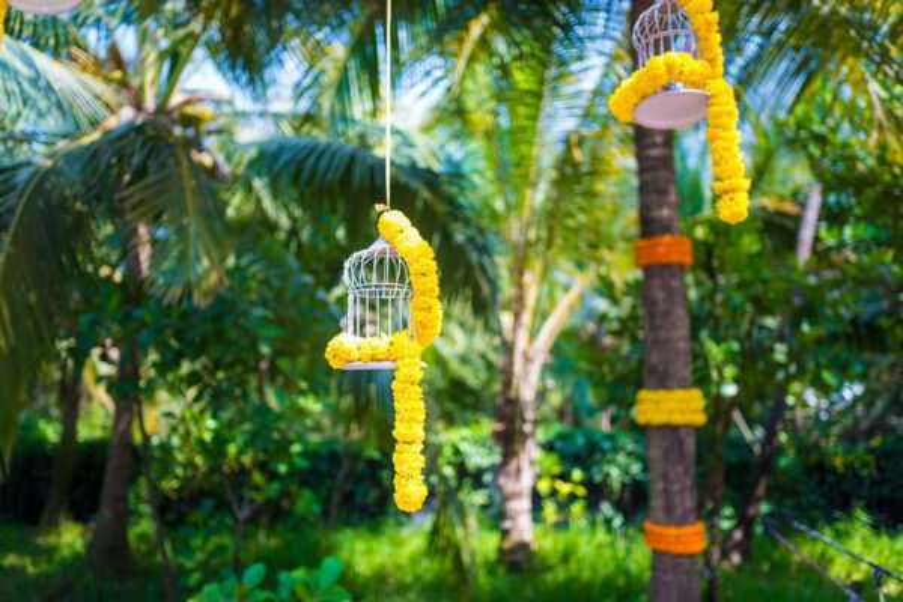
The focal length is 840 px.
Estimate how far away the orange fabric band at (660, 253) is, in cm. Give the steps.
Opposite edges: (634, 251), (692, 249)
Real size ≈ 27.7 cm
Apparent size = √((692 - 634)² + (251 - 249)²) = 58 px
Distance = focal length × real size / apparent size = 840 × 27.7 / 58 = 401.2 cm
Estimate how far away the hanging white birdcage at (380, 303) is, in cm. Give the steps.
Opposite edges: (379, 236), (374, 370)
Real size ≈ 38.3 cm
Apparent size = √((379 - 374)² + (370 - 236)²) = 134 px
Distance = focal length × real size / apparent size = 840 × 38.3 / 134 = 240.1 cm
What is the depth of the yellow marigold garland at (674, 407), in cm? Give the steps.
Opposite edges: (633, 407), (704, 407)
Real size ≈ 33.4 cm
Apparent size = 704 - 633 = 71 px
Distance = focal length × real size / apparent size = 840 × 33.4 / 71 = 395.2 cm
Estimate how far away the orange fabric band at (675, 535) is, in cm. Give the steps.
Opposite edges: (644, 537), (706, 538)
Real size ≈ 29.1 cm
Apparent size = √((706 - 644)² + (538 - 537)²) = 62 px
Distance = focal length × real size / apparent size = 840 × 29.1 / 62 = 394.3 cm
